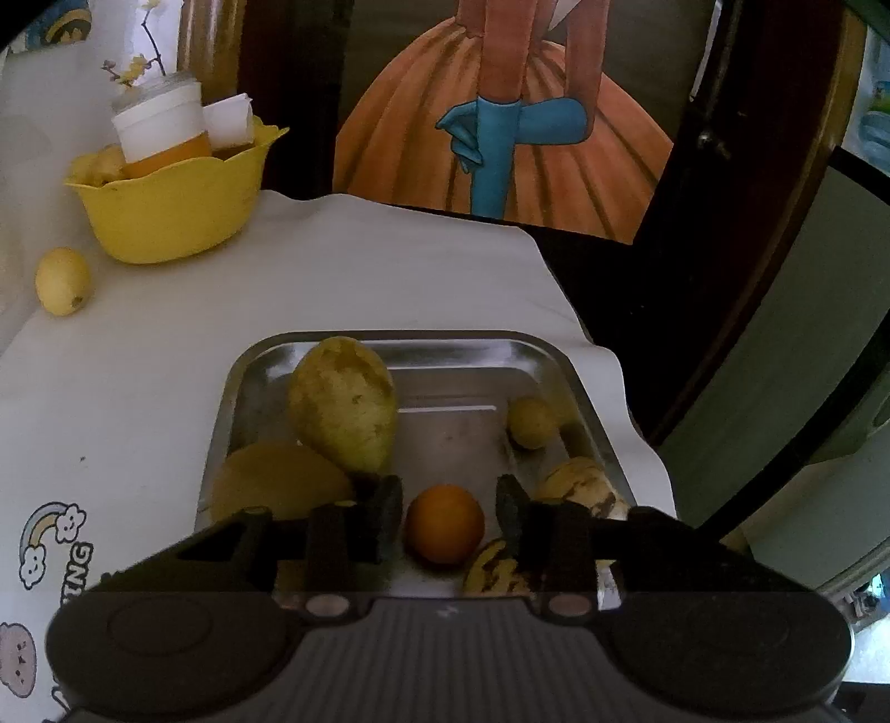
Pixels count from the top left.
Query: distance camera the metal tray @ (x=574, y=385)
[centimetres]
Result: From the viewpoint of this photo, the metal tray @ (x=574, y=385) is 23.7 cm away.
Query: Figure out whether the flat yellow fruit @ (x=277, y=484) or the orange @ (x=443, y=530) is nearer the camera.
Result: Of the flat yellow fruit @ (x=277, y=484) and the orange @ (x=443, y=530), the one nearer the lens is the flat yellow fruit.
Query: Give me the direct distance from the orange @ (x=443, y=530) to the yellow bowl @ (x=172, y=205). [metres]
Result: From the orange @ (x=443, y=530) to the yellow bowl @ (x=172, y=205) it is 0.292 m.
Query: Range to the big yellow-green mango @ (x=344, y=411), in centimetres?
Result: Relative to the camera, the big yellow-green mango @ (x=344, y=411) sits at a depth of 16.5 cm.
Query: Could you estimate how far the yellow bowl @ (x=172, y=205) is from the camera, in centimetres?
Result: The estimated depth of the yellow bowl @ (x=172, y=205) from the camera is 23.6 cm.
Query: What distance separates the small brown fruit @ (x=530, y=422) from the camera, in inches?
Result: The small brown fruit @ (x=530, y=422) sits 8.1 in from the camera.
